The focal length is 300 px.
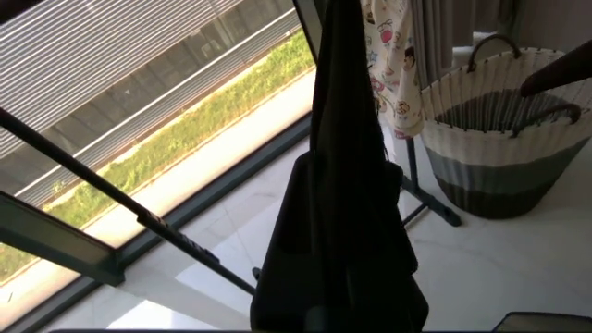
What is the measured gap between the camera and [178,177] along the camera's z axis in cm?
128.9

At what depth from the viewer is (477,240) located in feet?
3.115

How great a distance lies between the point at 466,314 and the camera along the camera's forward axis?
845 millimetres

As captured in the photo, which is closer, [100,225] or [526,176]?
[526,176]

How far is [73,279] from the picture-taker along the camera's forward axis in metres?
1.238

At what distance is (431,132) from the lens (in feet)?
2.618

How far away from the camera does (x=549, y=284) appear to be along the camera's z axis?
83.2cm

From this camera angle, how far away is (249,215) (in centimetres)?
122.1

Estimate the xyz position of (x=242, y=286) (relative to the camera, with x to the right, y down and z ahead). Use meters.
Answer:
(-0.134, 0.311, 0.786)

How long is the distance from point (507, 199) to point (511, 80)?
13.92 inches

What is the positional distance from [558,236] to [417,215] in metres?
0.389

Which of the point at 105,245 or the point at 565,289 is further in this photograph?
the point at 105,245

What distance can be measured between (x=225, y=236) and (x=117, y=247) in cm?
46.6

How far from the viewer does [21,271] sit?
1144mm

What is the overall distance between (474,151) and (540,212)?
41.2cm

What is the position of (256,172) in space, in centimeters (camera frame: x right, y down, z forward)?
(-16.6, 2.4, 134.1)

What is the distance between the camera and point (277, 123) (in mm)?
1361

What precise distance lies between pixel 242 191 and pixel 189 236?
0.933 feet

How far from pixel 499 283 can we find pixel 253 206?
862 millimetres

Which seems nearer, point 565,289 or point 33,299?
point 565,289

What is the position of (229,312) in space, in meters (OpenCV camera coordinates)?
(-0.214, 0.483, 1.002)
